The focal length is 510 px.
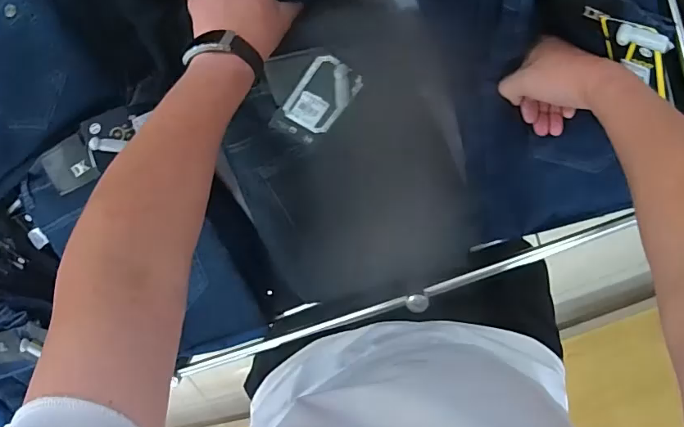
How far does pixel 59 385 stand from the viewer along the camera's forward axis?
0.712 ft

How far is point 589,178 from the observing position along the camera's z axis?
47.6 cm

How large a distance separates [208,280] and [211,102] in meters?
0.32

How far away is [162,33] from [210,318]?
370mm

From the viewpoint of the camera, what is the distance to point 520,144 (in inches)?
20.06

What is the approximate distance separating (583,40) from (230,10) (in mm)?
334

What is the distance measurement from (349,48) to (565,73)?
0.23 m

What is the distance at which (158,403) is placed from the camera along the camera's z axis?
0.25m

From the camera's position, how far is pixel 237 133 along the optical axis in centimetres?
56.8

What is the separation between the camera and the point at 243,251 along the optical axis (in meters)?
0.64

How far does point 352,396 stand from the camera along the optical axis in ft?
1.13

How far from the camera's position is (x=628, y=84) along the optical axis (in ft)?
1.13

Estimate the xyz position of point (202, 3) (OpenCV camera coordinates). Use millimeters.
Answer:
(-138, -207, 452)

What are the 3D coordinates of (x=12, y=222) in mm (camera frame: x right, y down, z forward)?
(-498, 2, 643)

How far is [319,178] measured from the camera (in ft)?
1.95

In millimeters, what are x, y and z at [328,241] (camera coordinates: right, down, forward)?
(-17, 35, 634)
